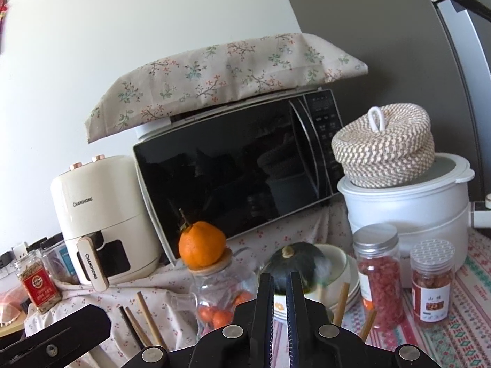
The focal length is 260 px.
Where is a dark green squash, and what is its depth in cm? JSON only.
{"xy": [302, 258], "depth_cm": 39.8}
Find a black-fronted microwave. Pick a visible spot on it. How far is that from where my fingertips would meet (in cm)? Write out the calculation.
Where the fingertips would meet: at (281, 280), depth ~ 12.9 cm
Black-fronted microwave: at (236, 167), depth ~ 51.3 cm
Forward = object depth - fingertip depth = 51.3 - 12.9 = 38.4 cm
Right of the fingertips ~ -8.9 cm
Down from the fingertips ~ -12.4 cm
Total distance = sqrt(forward**2 + right**2 + down**2) = sqrt(38.4**2 + (-8.9)**2 + (-12.4)**2) = 41.3 cm
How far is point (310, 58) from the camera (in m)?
0.504
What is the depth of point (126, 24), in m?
0.646
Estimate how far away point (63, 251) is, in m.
0.495
